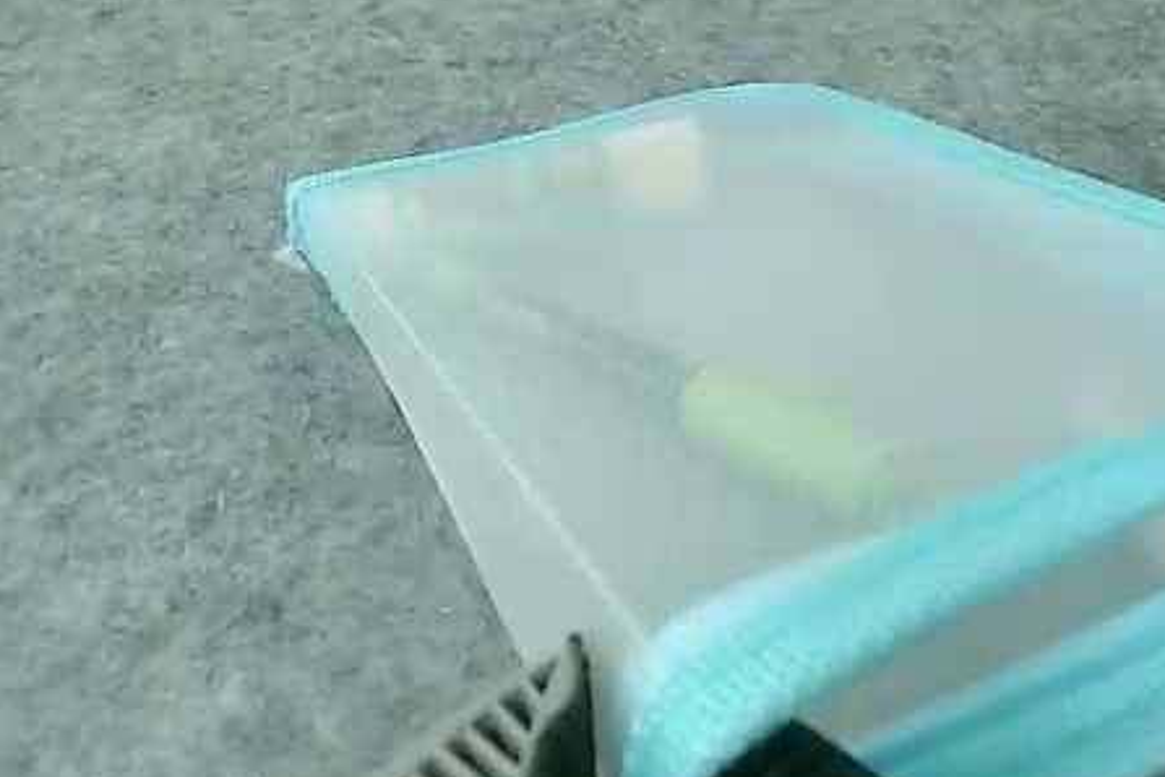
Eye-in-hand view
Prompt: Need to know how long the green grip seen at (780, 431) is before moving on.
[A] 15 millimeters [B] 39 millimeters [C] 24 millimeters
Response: B

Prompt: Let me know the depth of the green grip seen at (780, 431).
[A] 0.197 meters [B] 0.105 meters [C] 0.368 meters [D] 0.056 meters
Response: A

